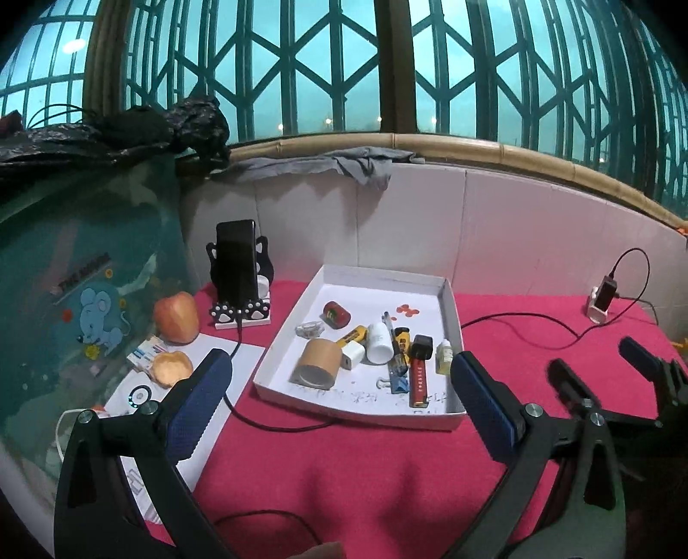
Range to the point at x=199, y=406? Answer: Somewhere near 0.075 m.
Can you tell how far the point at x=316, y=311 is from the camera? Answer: Somewhere near 0.470 m.
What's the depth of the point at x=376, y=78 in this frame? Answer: About 0.514 m.
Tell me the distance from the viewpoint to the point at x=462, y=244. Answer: Somewhere near 0.471 m.
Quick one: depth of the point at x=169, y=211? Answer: Maybe 0.435 m.
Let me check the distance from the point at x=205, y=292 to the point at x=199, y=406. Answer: Just about 0.517 m.
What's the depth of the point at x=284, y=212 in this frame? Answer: Roughly 0.491 m.
